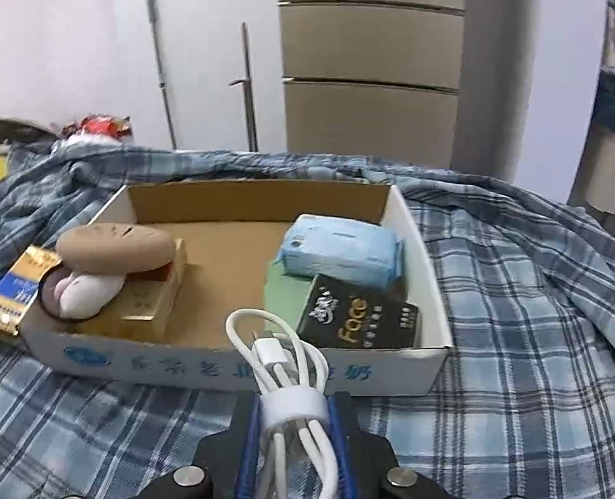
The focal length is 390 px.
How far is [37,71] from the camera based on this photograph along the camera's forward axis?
2265 mm

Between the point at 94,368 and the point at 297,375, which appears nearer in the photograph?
the point at 297,375

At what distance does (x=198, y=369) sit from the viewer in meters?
0.184

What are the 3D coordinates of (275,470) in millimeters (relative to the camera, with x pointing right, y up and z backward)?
(-8, -59, -93)

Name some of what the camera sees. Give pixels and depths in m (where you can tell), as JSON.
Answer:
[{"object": "plaid cloth", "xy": [531, 387], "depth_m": 0.200}, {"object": "tan round cushion", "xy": [115, 248], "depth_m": 0.210}, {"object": "blue tissue pack", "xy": [341, 253], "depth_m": 0.261}, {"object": "black pack", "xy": [360, 317], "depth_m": 0.207}, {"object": "coiled white cable", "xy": [293, 453]}, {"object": "cardboard box", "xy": [429, 285], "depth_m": 0.218}]

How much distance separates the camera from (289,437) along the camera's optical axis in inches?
4.01

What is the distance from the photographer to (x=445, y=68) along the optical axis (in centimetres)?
100.9

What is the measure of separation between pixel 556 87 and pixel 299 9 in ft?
2.709

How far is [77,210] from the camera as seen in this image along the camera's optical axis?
36.8 cm

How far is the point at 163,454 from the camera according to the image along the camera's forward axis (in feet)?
0.542

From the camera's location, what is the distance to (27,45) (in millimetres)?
2090

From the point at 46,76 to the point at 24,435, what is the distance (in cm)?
327.6

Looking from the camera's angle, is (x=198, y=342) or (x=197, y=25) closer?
(x=198, y=342)

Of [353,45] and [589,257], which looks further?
[353,45]

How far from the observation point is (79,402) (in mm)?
188

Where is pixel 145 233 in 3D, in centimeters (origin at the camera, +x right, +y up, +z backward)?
(-10.2, 1.2, -23.2)

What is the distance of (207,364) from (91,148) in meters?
0.354

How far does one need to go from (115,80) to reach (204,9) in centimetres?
207.0
